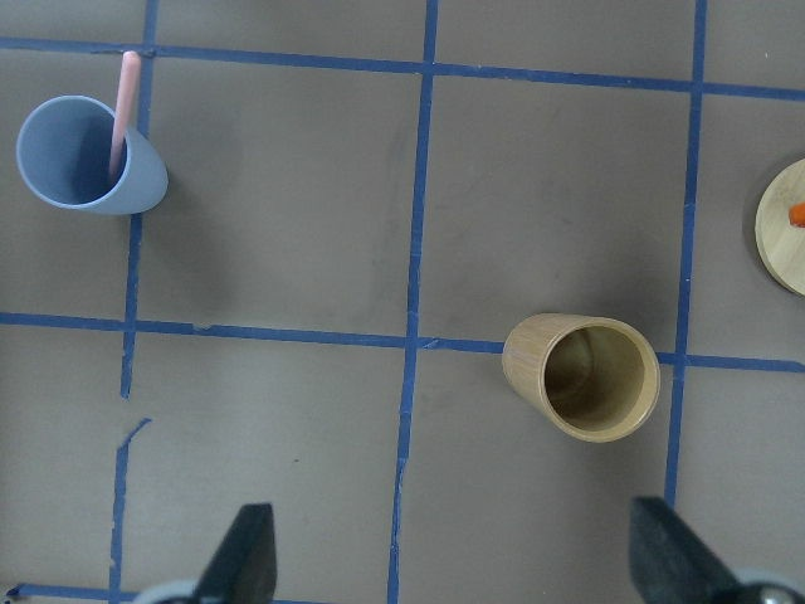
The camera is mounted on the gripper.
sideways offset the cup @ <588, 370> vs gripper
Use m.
The horizontal offset in the image from the tool tip to the cup @ <588, 370> is 0.143 m to the right.
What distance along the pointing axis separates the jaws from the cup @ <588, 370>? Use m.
Counting only the direction the gripper points, the cup @ <588, 370> is ahead of the jaw tips by 0.337 m.
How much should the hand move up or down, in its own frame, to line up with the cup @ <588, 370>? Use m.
The TCP, moving up or down in the gripper's own frame to center on the cup @ <588, 370>, needs to go 0.038 m down.
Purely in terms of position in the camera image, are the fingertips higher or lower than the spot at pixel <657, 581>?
The fingertips are higher in the camera image.
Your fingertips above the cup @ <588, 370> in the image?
No.
